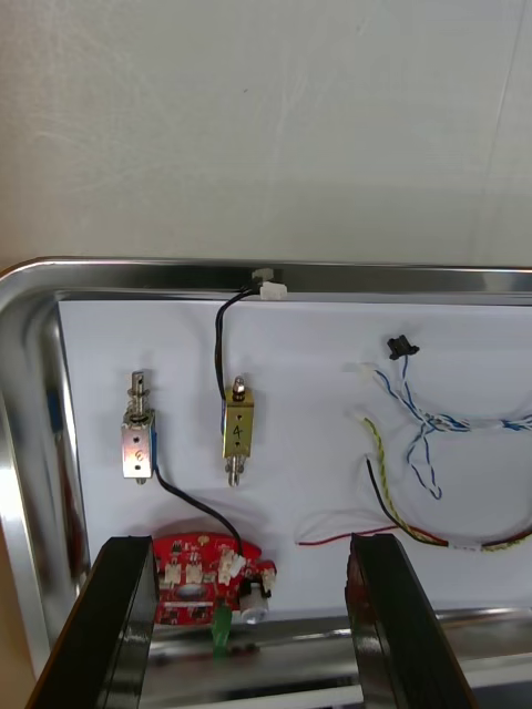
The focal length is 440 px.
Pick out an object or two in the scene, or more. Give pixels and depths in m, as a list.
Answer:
- round red circuit board [211, 565]: 0.233 m
- metal tray [276, 271]: 0.163 m

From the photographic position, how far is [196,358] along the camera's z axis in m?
0.20

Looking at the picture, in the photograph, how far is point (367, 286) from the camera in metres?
0.17

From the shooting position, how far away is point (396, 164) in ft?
0.61

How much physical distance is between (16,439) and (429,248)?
0.652 feet

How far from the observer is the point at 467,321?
0.21 metres

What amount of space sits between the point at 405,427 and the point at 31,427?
182 mm

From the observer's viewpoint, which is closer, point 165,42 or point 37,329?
point 165,42

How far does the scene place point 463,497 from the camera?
0.26 meters

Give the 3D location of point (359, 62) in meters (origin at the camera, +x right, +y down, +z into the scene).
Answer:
(0.041, -0.110, 0.169)

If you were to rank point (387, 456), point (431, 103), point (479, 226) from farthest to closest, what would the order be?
point (387, 456) → point (479, 226) → point (431, 103)

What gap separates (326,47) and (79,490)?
0.23m

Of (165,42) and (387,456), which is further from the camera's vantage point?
(387,456)

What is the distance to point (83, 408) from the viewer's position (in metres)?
0.20

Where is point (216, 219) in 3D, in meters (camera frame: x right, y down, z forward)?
(-0.016, -0.052, 0.183)

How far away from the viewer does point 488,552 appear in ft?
0.90

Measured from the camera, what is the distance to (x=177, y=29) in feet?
0.52

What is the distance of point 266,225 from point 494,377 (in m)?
0.14
